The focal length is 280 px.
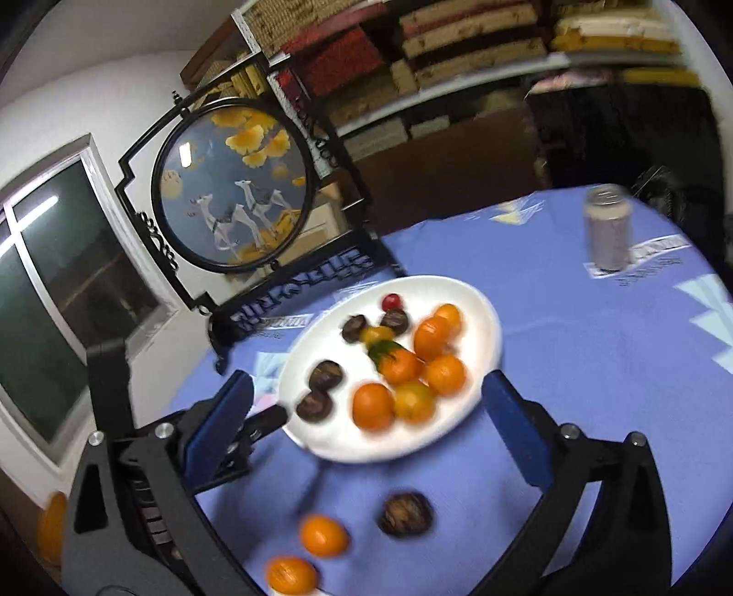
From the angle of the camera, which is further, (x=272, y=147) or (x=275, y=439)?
(x=272, y=147)

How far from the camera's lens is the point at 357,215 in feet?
1.518

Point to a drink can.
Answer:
(609, 229)

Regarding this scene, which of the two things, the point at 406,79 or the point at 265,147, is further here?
the point at 406,79

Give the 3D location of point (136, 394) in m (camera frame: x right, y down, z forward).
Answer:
(-1.040, 0.467, 0.884)

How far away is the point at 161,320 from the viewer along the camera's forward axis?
1173 mm

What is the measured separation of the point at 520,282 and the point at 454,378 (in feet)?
0.573

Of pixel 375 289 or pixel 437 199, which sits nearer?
pixel 375 289

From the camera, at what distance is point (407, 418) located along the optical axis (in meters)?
0.213

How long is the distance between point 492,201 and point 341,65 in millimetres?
782

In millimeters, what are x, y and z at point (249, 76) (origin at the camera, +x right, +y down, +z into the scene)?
(-607, -1108, 1044)

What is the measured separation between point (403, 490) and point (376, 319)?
0.232 m

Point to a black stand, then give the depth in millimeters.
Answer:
(234, 184), 405 millimeters

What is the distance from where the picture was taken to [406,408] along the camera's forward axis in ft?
0.698

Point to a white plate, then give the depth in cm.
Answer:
[477,317], 27.8 cm

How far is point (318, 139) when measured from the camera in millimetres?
399

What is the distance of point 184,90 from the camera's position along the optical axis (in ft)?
3.959

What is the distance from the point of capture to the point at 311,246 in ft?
4.430

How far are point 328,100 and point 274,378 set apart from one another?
107.3 centimetres

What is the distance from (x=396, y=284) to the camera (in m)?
0.385

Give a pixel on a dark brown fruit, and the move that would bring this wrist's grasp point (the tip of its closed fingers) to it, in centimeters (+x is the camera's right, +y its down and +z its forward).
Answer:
(406, 514), offset (2.6, 12.0, 2.1)
